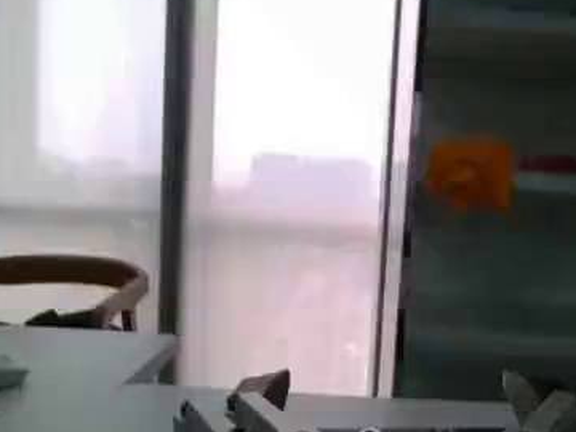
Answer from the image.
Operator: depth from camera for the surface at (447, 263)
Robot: Somewhere near 145.7 cm.
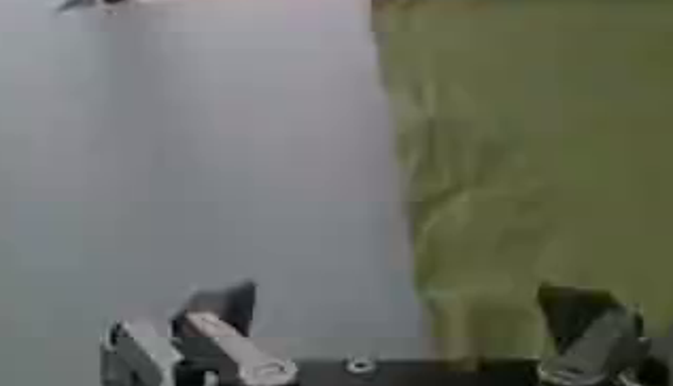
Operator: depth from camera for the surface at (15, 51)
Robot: Somewhere near 56.1 cm.
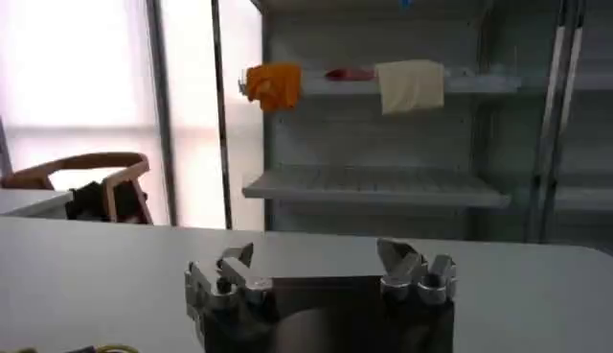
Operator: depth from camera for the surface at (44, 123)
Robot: Somewhere near 200.7 cm.
